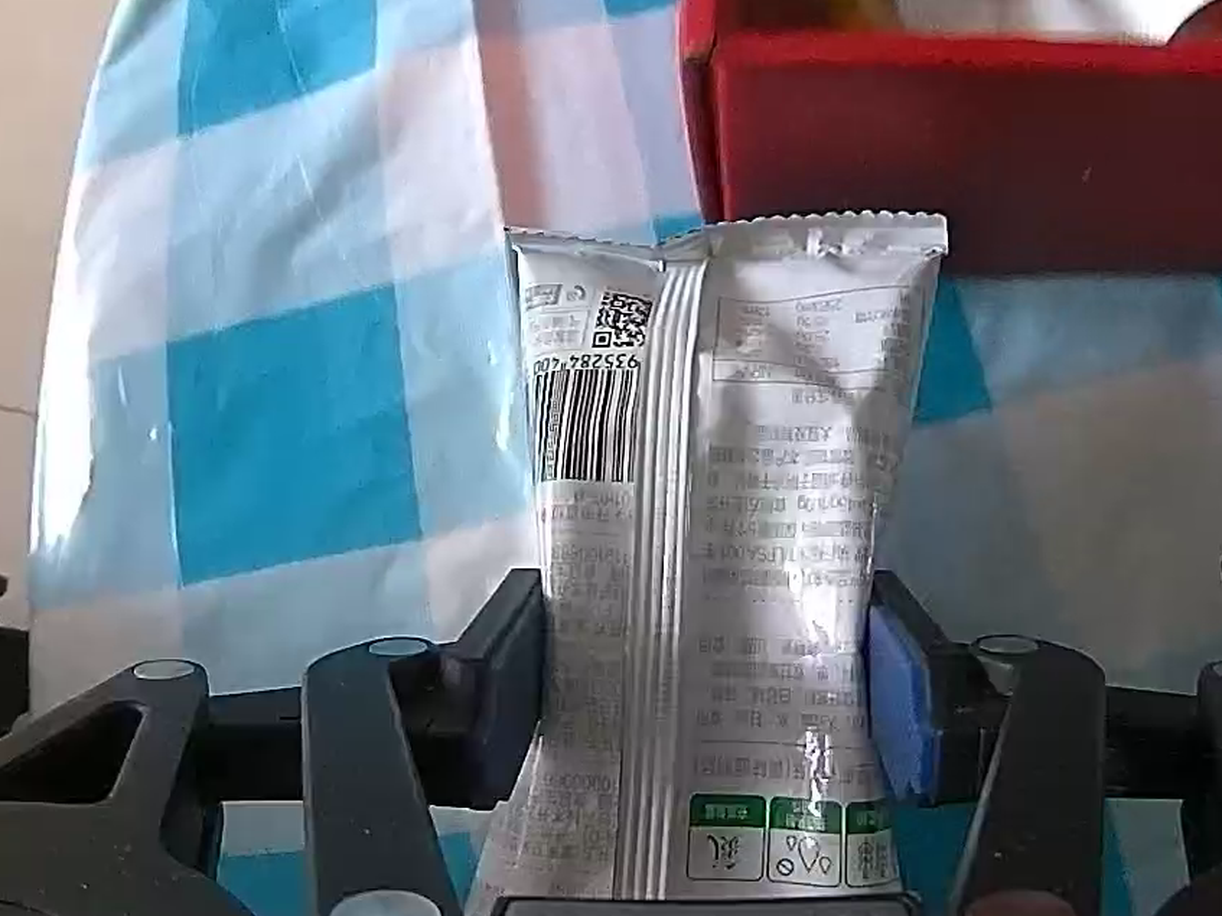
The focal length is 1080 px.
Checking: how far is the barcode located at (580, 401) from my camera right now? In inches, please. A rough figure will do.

Maybe 6 in.

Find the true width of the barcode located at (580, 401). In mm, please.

Close to 15 mm.

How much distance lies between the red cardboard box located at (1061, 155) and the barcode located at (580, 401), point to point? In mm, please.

roughly 88 mm

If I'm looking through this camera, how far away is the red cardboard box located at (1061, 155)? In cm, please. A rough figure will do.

Depth: 17 cm.

